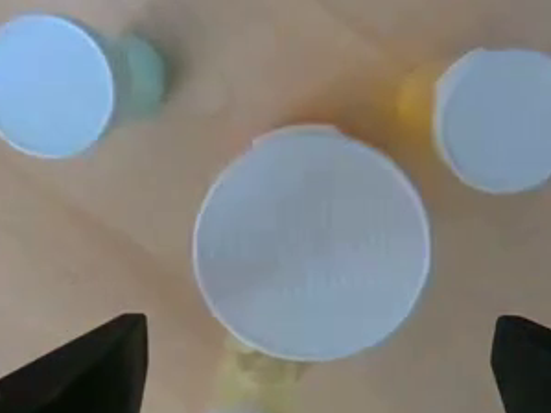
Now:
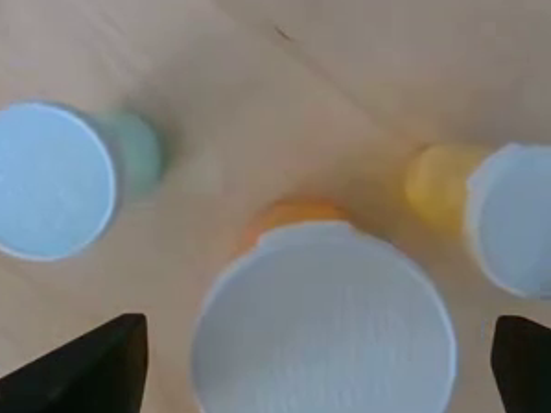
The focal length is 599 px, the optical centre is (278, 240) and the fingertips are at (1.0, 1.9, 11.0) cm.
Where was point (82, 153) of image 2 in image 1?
[85, 63]
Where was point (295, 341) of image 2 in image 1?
[282, 231]
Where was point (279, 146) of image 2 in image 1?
[277, 68]
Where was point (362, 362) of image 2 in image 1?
[342, 252]
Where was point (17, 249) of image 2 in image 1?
[26, 147]
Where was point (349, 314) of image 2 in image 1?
[329, 207]
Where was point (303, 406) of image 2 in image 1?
[291, 290]
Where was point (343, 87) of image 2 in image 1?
[338, 10]
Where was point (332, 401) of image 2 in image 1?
[317, 286]
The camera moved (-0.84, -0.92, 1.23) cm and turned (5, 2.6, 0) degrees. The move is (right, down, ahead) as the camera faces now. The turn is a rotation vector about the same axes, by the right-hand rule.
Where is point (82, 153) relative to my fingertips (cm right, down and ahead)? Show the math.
In image 1: (85, 63)
Lens distortion: small
Without the rotation = (85, 63) rotated by (-5, -2.6, 0) degrees = (59, 116)
Shift in y = 116 - 153 = -37 px
Pixels from centre = 116 - 240 = -124 px
Depth = (focal length * move down - pixels from centre * move ahead) / shift = (599 * (-0.92) - (-124) * 1.23) / (-37) = (-551.08 - (-152.52)) / (-37) = -398.56 / (-37) = 10.8 cm
Right of the camera = (x - centre x) * depth / focal length = (82 - 278) * 10.8 / 599 = -3.5 cm
Down from the camera = (y - centre y) * depth / focal length = (153 - 240) * 10.8 / 599 = -1.6 cm
From the fingertips = (right, down, depth) - fingertips = (-3.5, -1.6, 10.8) - (1.0, 1.9, 11.0) = (-4.5, -3.5, -0.2) cm
Would the fingertips close on that exact spot? no
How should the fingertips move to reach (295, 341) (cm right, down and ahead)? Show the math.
In image 1: (282, 231)
Lens distortion: small
Without the rotation = (282, 231) rotated by (-5, -2.6, 0) degrees = (255, 283)
Shift in y = 283 - 341 = -58 px
Pixels from centre = 283 - 240 = 43 px
Depth = (focal length * move down - pixels from centre * move ahead) / shift = (599 * (-0.92) - 43 * 1.23) / (-58) = (-551.08 - 52.89) / (-58) = -603.97 / (-58) = 10.4 cm
Right of the camera = (x - centre x) * depth / focal length = (295 - 278) * 10.4 / 599 = 0.3 cm
Down from the camera = (y - centre y) * depth / focal length = (341 - 240) * 10.4 / 599 = 1.8 cm
From the fingertips = (right, down, depth) - fingertips = (0.3, 1.8, 10.4) - (1.0, 1.9, 11.0) = (-0.7, -0.1, -0.6) cm
Would the fingertips close on that exact spot? yes
